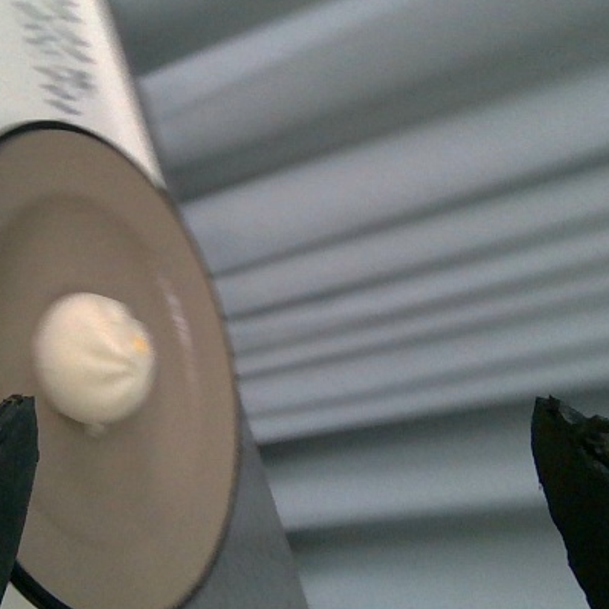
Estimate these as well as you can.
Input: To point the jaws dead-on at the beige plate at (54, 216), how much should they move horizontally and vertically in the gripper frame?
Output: 3.3 inches left / 1.7 inches down
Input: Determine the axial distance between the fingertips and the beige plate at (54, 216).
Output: 6.8 inches
